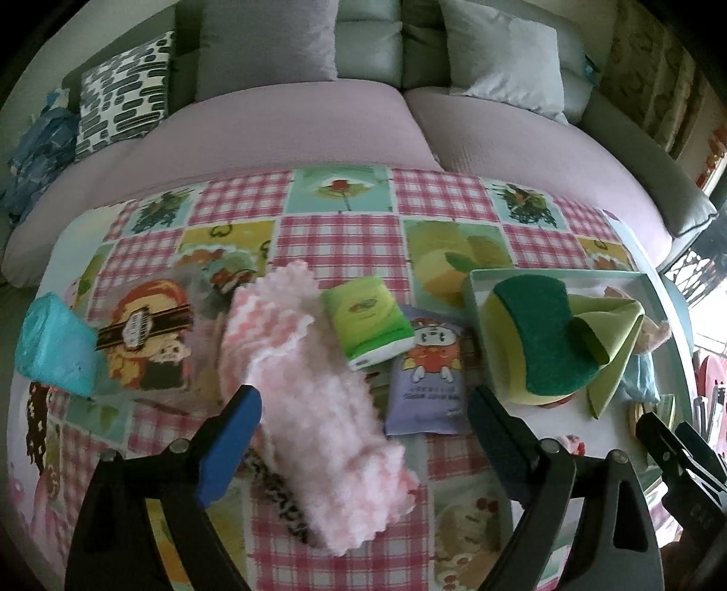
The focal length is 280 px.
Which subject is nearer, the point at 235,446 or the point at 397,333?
the point at 235,446

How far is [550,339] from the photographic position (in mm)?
160

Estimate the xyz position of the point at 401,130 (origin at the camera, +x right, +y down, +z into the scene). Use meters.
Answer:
(0.068, -0.318, 0.407)

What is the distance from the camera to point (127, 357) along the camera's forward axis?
5.21 inches

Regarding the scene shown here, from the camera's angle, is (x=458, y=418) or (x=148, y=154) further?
(x=148, y=154)

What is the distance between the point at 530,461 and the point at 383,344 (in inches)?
4.66

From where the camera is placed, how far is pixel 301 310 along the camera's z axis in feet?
0.701

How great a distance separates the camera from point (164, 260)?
0.242m

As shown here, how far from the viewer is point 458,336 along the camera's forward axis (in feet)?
0.631

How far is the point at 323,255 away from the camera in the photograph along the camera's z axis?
0.812 feet

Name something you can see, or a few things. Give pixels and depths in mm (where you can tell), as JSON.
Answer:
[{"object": "green tissue pack", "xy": [368, 328], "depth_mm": 178}, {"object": "teal packet", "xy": [55, 349]}, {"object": "purple cartoon packet", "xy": [430, 377], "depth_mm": 181}, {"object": "fluffy pink cloth", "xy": [313, 408], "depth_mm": 158}, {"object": "patchwork tablecloth", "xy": [345, 237], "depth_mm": 259}]

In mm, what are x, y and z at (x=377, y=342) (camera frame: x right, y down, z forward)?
(9, 18, 173)

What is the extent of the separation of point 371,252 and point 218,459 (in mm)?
215

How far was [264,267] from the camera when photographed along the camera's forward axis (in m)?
0.241

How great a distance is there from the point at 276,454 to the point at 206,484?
0.078 metres

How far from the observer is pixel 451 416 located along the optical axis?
0.170m

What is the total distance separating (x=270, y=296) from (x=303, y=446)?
4.96 inches

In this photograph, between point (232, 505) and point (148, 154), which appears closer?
point (232, 505)
